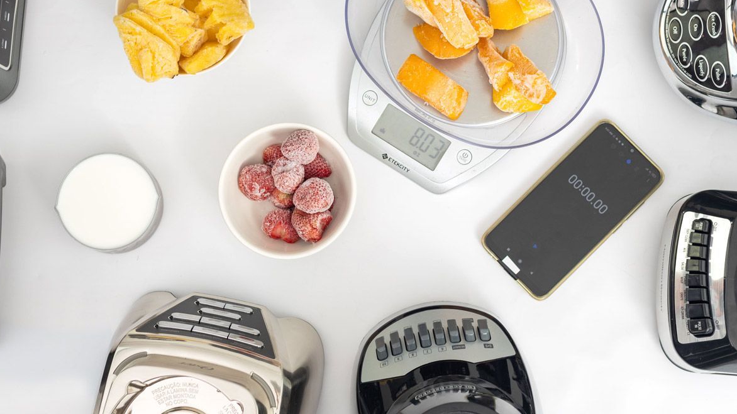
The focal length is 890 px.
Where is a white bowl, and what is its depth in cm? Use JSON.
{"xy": [256, 212], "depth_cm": 76.4}
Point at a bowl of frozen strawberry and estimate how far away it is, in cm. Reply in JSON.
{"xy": [287, 191], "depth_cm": 72.8}
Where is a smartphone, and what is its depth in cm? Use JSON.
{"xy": [571, 210], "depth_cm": 78.3}
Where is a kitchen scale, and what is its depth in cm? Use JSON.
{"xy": [395, 41], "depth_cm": 77.3}
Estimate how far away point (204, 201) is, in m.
0.787
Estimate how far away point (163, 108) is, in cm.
79.4
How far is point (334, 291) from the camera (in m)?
0.777
